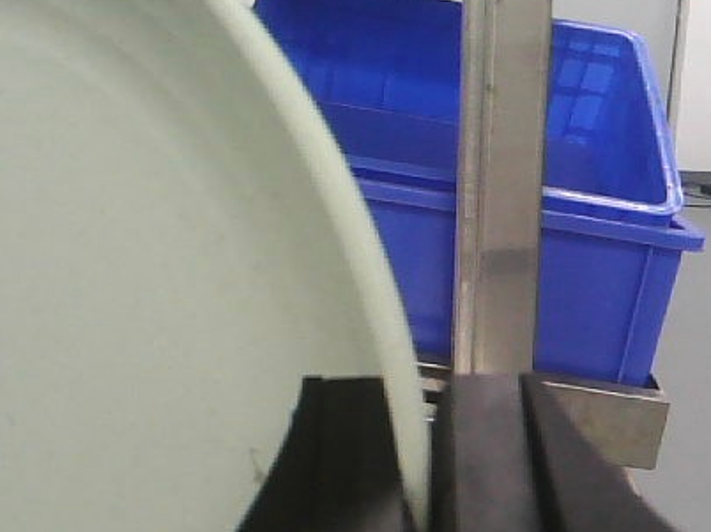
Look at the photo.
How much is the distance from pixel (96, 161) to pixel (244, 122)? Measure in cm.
~3.3 cm
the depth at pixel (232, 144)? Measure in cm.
~12.7 cm
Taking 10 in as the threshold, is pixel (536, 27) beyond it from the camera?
yes
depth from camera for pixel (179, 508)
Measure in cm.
~14.2 cm
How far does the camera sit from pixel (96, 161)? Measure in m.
~0.143 m
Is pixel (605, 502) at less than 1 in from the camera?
no
